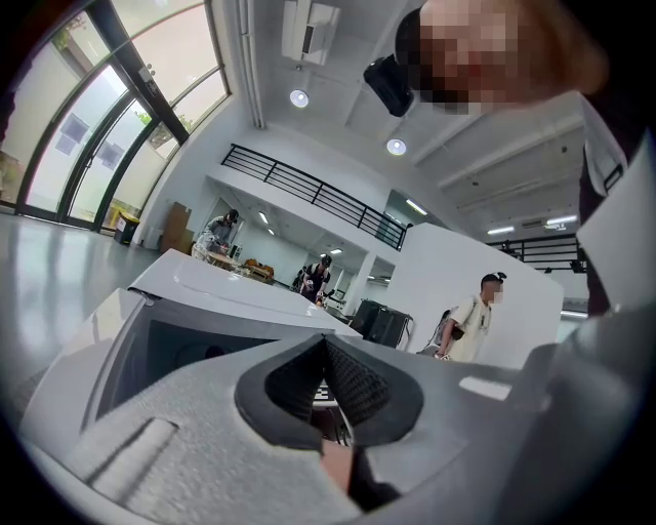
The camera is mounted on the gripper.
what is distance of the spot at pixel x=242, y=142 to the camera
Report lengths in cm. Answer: About 334.0 cm from the camera.
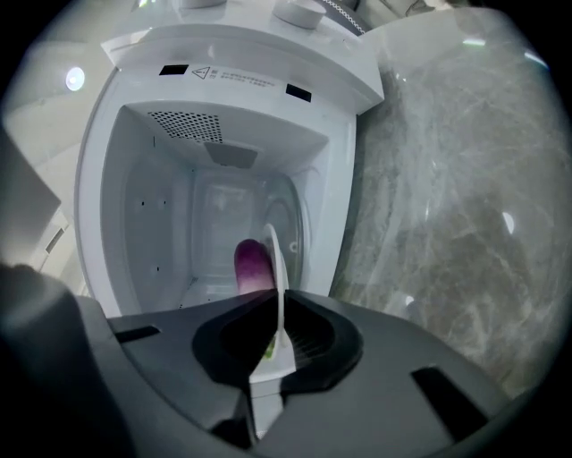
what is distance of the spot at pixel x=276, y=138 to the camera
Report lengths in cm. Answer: About 11.8 cm from the camera.
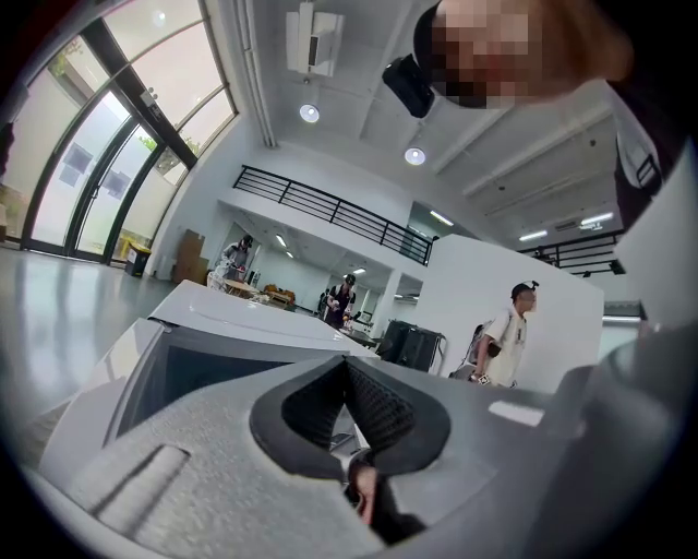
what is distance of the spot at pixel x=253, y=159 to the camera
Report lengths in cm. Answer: About 349.6 cm from the camera.
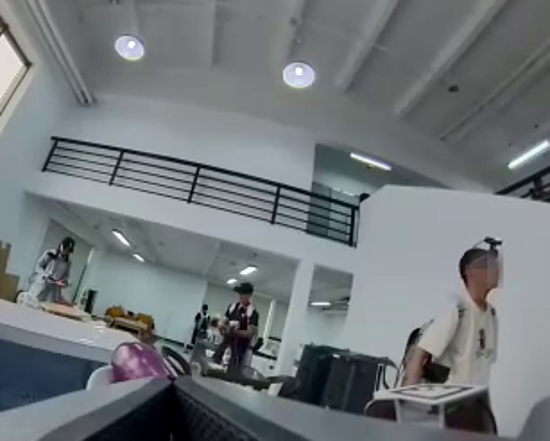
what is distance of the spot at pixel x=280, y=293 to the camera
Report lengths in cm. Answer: About 524.2 cm from the camera.
